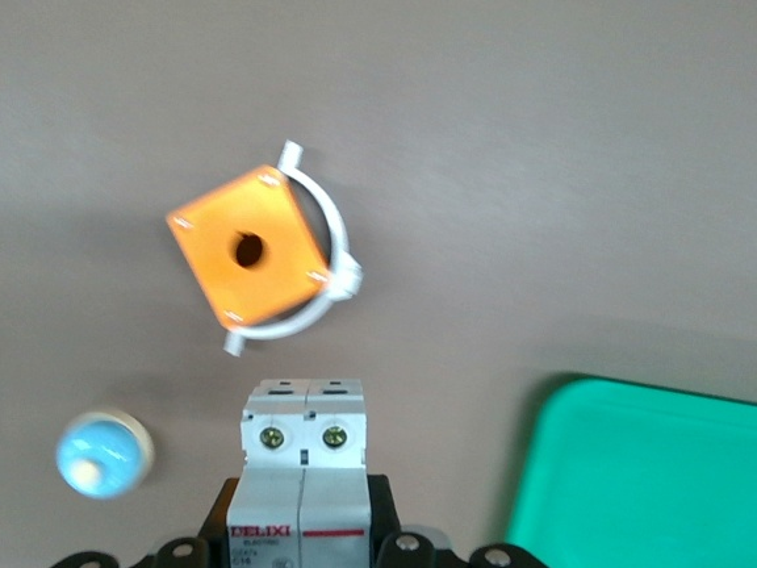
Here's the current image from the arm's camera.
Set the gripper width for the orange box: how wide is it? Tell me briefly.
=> I'd put it at 7.5 centimeters.
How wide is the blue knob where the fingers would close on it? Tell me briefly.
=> Close to 6.7 centimeters.
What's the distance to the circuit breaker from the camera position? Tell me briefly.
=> Around 14.0 centimeters.
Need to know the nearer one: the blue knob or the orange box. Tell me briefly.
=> It's the orange box.
